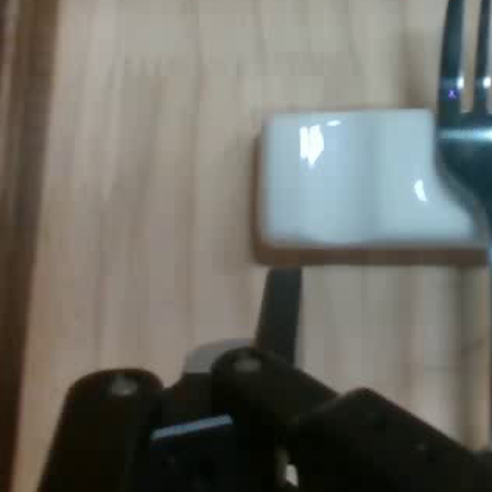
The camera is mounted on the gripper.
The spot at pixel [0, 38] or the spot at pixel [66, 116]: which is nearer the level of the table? the spot at pixel [66, 116]
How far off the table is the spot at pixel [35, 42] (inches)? 4.5 inches
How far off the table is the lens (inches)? 9.1 inches
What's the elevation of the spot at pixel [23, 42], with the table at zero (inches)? 4.6 inches
